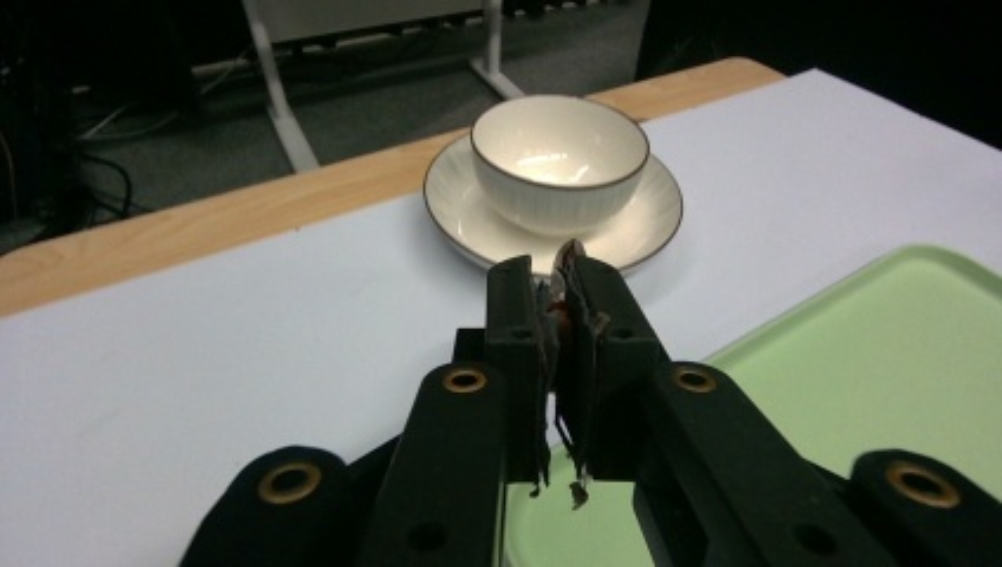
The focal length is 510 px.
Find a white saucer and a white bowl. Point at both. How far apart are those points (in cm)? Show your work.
White saucer: pixel (634, 235), depth ≈ 35.8 cm
White bowl: pixel (561, 150), depth ≈ 37.5 cm
Gap across the image ≈ 8.1 cm
Depth gap = 37.5 - 35.8 = 1.7 cm
Distance = sqrt(gap across the image^2 + depth gap^2) = sqrt(8.1^2 + 1.7^2) = 8.3 cm
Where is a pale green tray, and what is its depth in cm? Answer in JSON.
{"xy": [868, 372], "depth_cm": 29.9}
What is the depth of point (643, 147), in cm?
32.9
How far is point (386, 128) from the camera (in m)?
1.665
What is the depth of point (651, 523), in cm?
7.6
